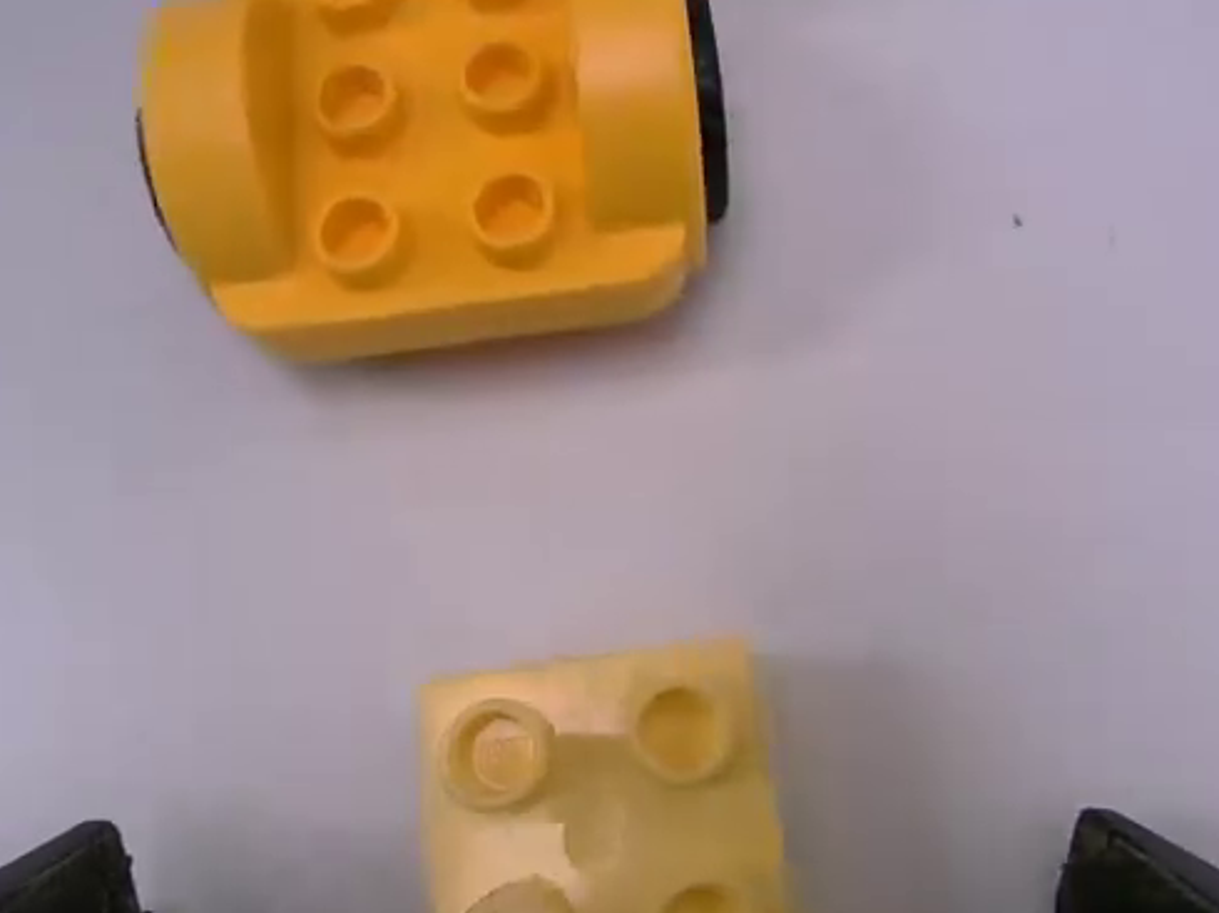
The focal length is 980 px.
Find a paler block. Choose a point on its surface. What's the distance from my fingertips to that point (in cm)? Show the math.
Where the fingertips would meet: pixel (599, 874), depth ≈ 9.5 cm
Paler block: pixel (603, 834), depth ≈ 8.5 cm
Forward = object depth − fingertip depth = 8.5 − 9.5 = -1.0 cm
Right of the fingertips ≈ 0.0 cm
Down from the fingertips ≈ -0.7 cm
Distance = √(forward² + right² + down²) = √((-1.0)² + 0.0² + (-0.7)²) = 1.2 cm
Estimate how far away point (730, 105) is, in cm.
12.4
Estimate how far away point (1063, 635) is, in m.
0.104
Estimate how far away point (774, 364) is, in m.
0.115
